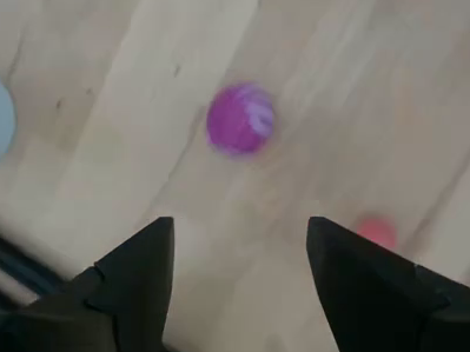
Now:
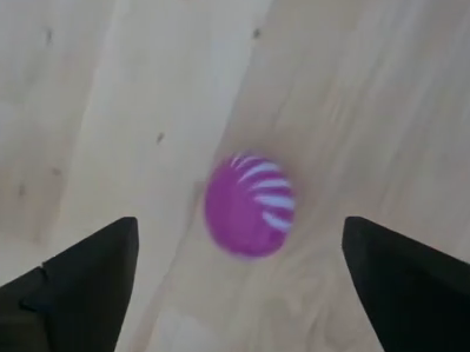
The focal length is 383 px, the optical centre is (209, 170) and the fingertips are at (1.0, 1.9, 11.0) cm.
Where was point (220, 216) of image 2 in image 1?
[218, 124]
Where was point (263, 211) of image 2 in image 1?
[250, 117]
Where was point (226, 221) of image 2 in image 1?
[221, 128]
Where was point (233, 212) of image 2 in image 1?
[228, 121]
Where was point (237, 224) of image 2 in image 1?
[229, 129]
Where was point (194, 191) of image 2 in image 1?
[198, 113]
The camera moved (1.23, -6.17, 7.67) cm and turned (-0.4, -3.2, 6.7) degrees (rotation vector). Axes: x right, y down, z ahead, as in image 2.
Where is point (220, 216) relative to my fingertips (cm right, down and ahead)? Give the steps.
Match in image 1: (218, 124)
Lens distortion: small
With the camera's turn undone = (218, 124) rotated by (0.4, 3.2, -6.7) degrees = (234, 119)
Parallax in y = 119 − 216 = -97 px
Pixels from centre = 119 − 170 = -51 px
Depth = (focal length × move down − pixels from centre × move ahead) / parallax = (383 × (-6.17) − (-51) × 7.67) / (-97) = (-2363.11 − (-391.17)) / (-97) = -1971.94 / (-97) = 20.3 cm
Right of the camera = (x − centre x) × depth / focal length = (220 − 209) × 20.3 / 383 = 0.6 cm
Down from the camera = (y − centre y) × depth / focal length = (216 − 170) × 20.3 / 383 = 2.4 cm
From the fingertips = (right, down, depth) − fingertips = (0.6, 2.4, 20.3) − (1.0, 1.9, 11.0) = (-0.4, 0.5, 9.3) cm
Between the fingers? no
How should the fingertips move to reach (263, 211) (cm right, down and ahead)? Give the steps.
Match in image 1: (250, 117)
Lens distortion: small
With the camera's turn undone = (250, 117) rotated by (0.4, 3.2, -6.7) degrees = (265, 108)
Parallax in y = 108 − 211 = -103 px
Pixels from centre = 108 − 170 = -62 px
Depth = (focal length × move down − pixels from centre × move ahead) / parallax = (383 × (-6.17) − (-62) × 7.67) / (-103) = (-2363.11 − (-475.54)) / (-103) = -1887.57 / (-103) = 18.3 cm
Right of the camera = (x − centre x) × depth / focal length = (263 − 209) × 18.3 / 383 = 2.6 cm
Down from the camera = (y − centre y) × depth / focal length = (211 − 170) × 18.3 / 383 = 2.0 cm
From the fingertips = (right, down, depth) − fingertips = (2.6, 2.0, 18.3) − (1.0, 1.9, 11.0) = (1.6, 0.1, 7.3) cm
Between the fingers? no
